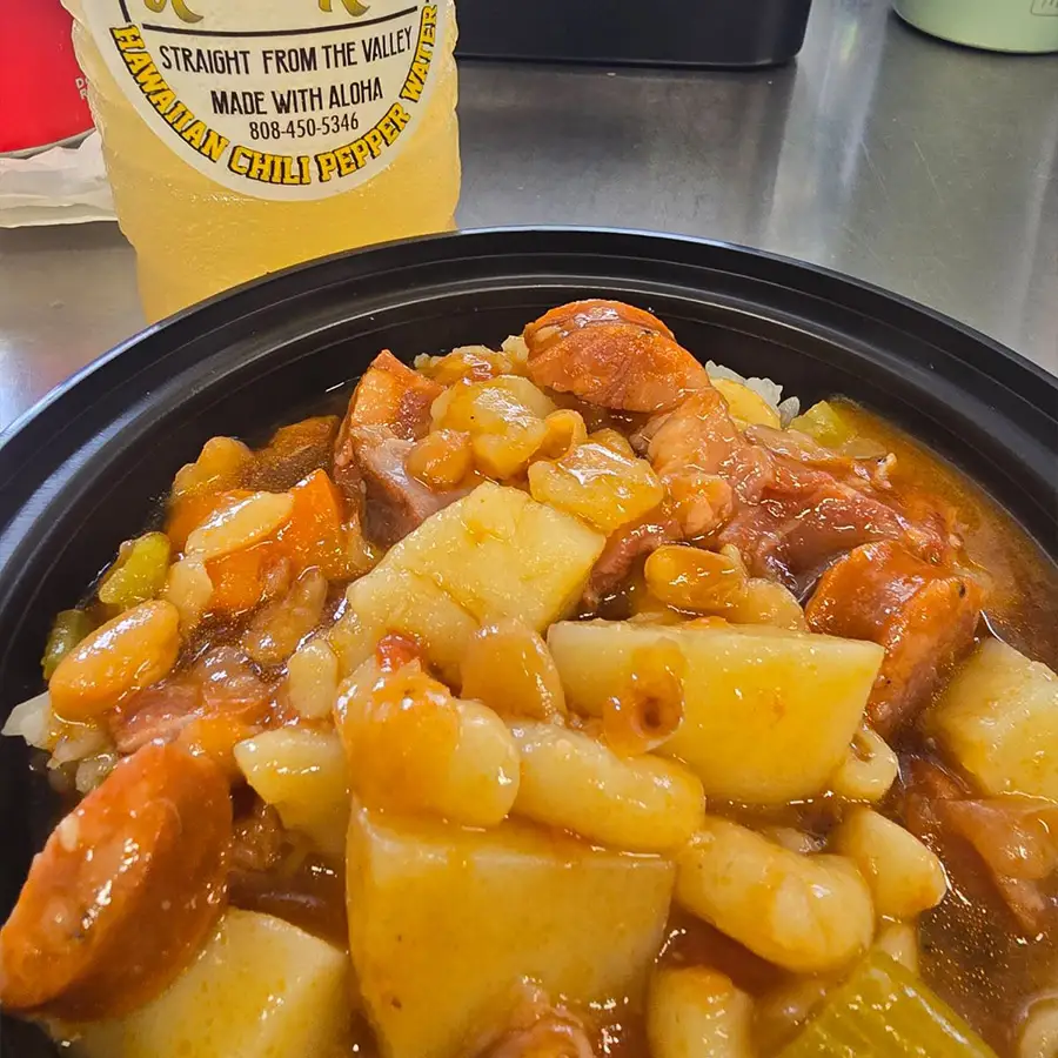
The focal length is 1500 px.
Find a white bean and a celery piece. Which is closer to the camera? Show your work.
White bean: at (775, 897), depth ≈ 13.7 cm
Celery piece: at (136, 571), depth ≈ 17.0 cm
Depths: 13.7 < 17.0
Closer to the camera: white bean
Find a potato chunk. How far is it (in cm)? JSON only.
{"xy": [734, 698], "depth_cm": 14.5}
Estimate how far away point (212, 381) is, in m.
0.184
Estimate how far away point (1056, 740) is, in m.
0.153
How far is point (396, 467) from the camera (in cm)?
17.2
